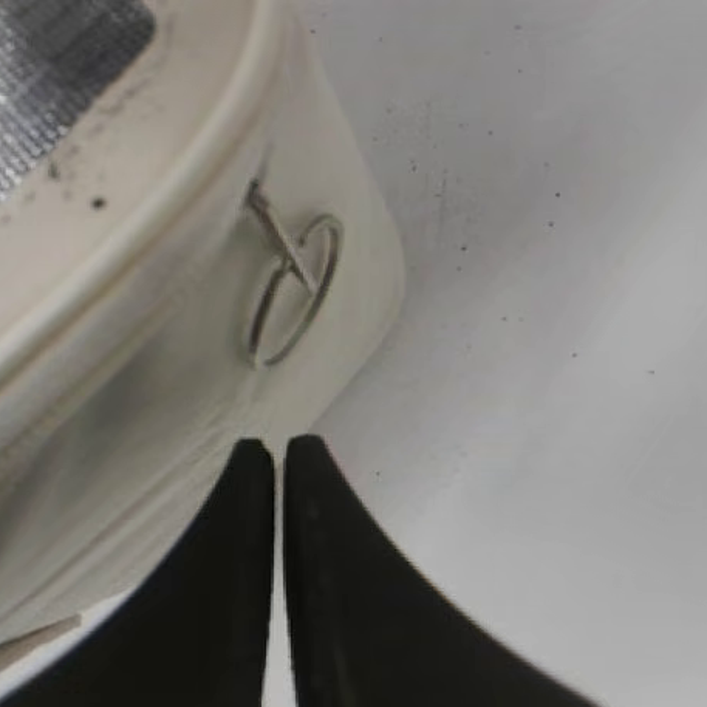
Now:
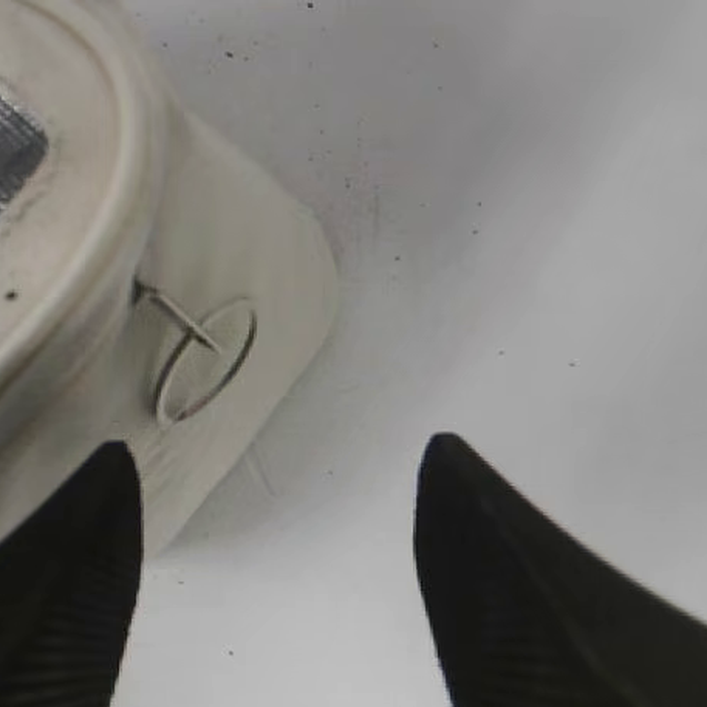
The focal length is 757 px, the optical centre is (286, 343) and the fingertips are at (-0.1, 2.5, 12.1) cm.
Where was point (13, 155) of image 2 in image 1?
[97, 54]
